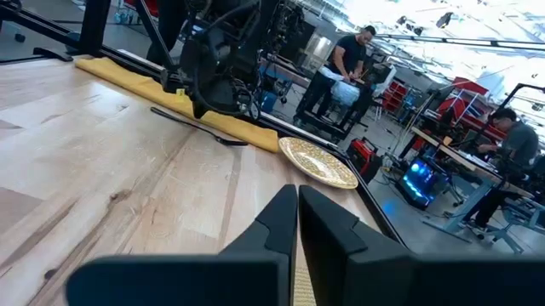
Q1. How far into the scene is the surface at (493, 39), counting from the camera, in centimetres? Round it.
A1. 416 cm

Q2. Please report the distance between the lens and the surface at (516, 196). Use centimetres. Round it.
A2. 297 cm

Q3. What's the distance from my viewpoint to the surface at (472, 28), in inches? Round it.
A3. 168 in

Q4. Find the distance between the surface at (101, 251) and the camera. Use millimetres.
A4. 245 mm

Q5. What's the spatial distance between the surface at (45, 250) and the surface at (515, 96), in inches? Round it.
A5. 170 in

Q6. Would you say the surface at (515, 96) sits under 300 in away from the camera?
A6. yep

